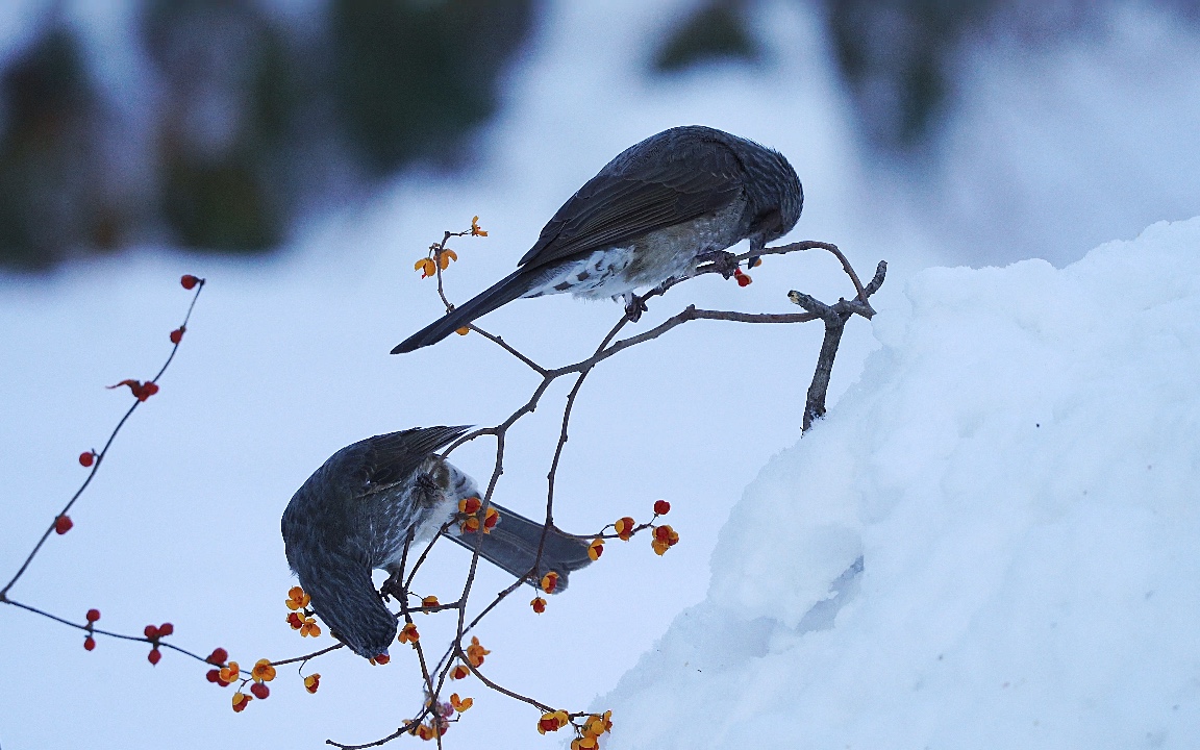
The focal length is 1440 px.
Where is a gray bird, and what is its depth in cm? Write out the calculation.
Position in the image: (647, 222)
Edge pixels: (392, 352), (783, 160)
Size in pixels = √((783 − 392)² + (352 − 160)²) = 436 px
True size ≈ 25.0 cm
Depth = focal length × true size / size in pixels = 1440 × 25.0 / 436 = 82.6 cm
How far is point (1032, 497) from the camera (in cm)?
55.2
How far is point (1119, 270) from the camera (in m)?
0.616
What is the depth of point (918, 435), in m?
0.584
